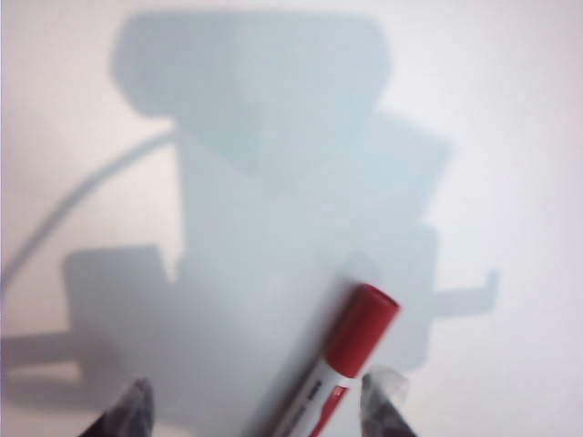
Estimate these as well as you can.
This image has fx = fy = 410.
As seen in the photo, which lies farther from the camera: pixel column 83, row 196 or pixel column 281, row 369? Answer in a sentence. Pixel column 281, row 369 is the more distant one.
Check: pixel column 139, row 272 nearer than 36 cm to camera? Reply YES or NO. YES
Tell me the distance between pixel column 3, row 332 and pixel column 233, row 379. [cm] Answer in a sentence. They're about 8.1 cm apart.
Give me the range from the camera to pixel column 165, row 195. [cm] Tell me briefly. Somewhere near 13.7 cm.
